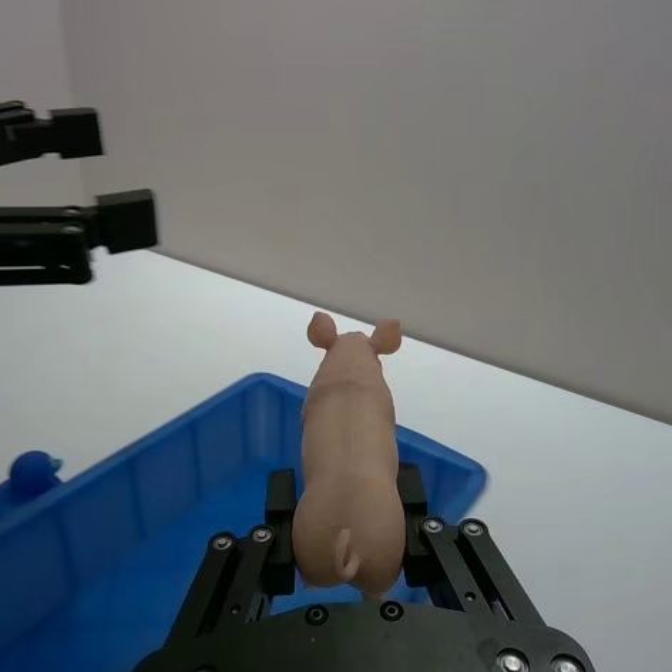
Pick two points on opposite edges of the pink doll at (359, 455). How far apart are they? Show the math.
Real size ≈ 2.7 cm
Opposite edges: (302, 451), (397, 458)
Apparent size = sqrt((397 - 302)^2 + (458 - 451)^2) = 95 px
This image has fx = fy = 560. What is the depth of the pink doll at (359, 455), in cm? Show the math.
Distance = focal length * real size / apparent size = 560 * 2.7 / 95 = 15.9 cm
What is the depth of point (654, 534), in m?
0.381
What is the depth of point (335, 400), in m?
0.169
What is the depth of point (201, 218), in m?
0.758
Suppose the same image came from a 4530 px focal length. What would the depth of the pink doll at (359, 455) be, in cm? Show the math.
Distance = focal length * real size / apparent size = 4530 * 2.7 / 95 = 128.7 cm
